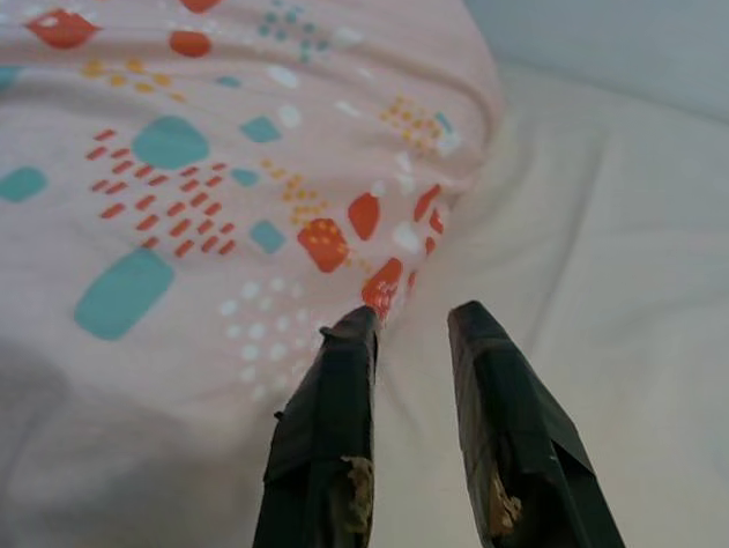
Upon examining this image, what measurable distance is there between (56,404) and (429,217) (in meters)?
0.248

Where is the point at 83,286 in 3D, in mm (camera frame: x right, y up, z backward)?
(-105, -4, -175)

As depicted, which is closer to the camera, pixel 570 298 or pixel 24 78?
pixel 24 78

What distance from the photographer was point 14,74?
19.5cm

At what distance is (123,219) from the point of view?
0.188 meters

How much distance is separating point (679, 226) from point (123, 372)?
18.83 inches

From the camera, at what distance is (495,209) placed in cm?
45.4

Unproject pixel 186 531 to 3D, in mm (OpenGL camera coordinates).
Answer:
(-69, -100, -182)

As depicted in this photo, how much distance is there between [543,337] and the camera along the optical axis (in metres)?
0.331

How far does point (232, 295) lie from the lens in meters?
0.199

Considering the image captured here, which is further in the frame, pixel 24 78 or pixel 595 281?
pixel 595 281

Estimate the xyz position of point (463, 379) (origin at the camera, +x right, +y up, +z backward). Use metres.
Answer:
(0.019, -0.020, -0.088)

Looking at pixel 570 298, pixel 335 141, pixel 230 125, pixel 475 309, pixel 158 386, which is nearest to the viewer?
pixel 475 309

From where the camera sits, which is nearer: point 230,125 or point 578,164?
point 230,125

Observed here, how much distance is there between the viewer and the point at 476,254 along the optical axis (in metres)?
0.401

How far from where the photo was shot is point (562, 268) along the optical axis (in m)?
0.388

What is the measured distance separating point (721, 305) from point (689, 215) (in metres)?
0.134

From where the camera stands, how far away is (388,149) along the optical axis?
0.304m

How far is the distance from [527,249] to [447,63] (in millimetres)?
170

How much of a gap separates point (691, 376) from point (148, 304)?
1.081 ft

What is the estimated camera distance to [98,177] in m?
0.190

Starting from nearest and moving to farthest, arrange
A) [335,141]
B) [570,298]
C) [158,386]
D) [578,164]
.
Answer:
[158,386] < [335,141] < [570,298] < [578,164]

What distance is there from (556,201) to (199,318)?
1.277ft
